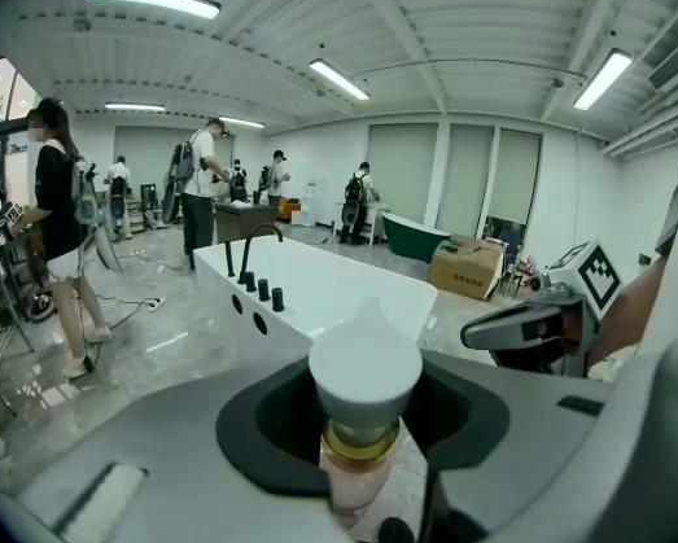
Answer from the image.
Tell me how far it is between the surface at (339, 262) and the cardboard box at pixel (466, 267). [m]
The segment joining the surface at (339, 262) and the cardboard box at pixel (466, 267) has a length of 1.602 m.
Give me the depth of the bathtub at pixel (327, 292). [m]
The camera is separated from the bathtub at pixel (327, 292) by 0.906 m.
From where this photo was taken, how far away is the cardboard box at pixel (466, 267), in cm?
The cardboard box at pixel (466, 267) has a depth from the camera of 197.0 cm.
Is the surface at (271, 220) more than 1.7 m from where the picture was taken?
yes
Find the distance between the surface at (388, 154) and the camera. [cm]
The z-distance from the camera to the surface at (388, 154) is 359.6 cm.
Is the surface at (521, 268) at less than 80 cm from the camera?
no
